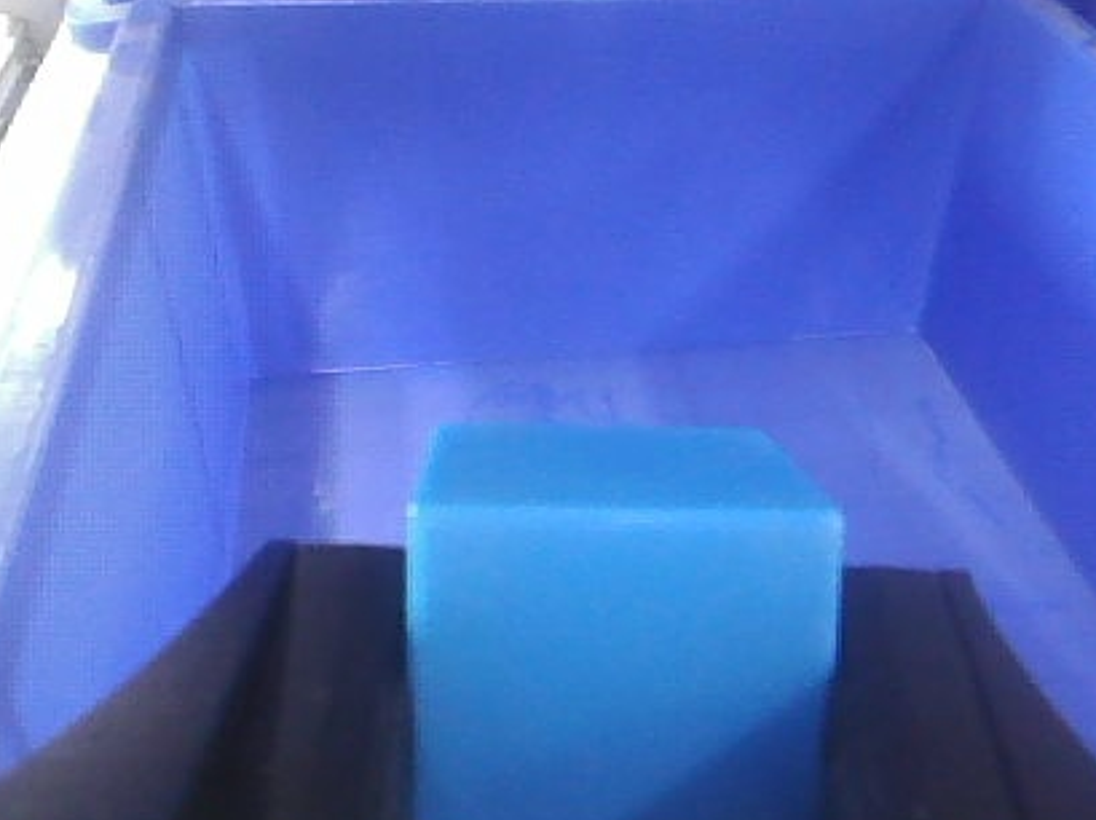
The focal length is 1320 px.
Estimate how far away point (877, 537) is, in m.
0.509
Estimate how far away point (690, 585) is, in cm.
9.9
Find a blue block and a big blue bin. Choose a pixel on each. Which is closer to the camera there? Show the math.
Blue block: at (625, 588), depth ≈ 9.9 cm
Big blue bin: at (912, 231), depth ≈ 59.1 cm
Depths: 9.9 < 59.1
Answer: blue block
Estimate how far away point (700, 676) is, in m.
0.101
